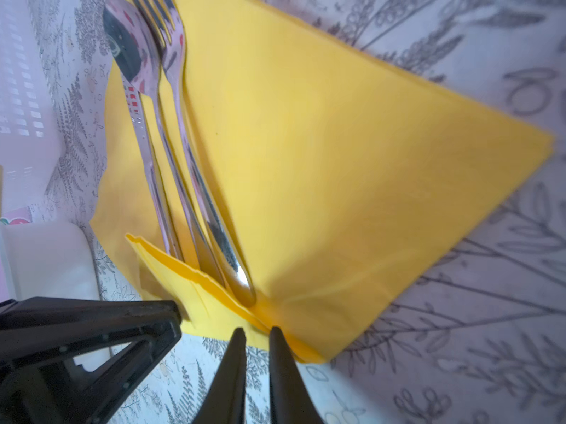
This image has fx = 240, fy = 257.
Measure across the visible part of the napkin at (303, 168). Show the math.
Real size ≈ 12.3 cm
Edge pixels: (226, 339), (357, 51)
Apparent size = √((357 − 226)² + (339 − 51)²) = 316 px
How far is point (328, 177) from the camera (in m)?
0.08
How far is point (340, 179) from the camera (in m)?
0.07
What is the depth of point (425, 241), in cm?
6.3
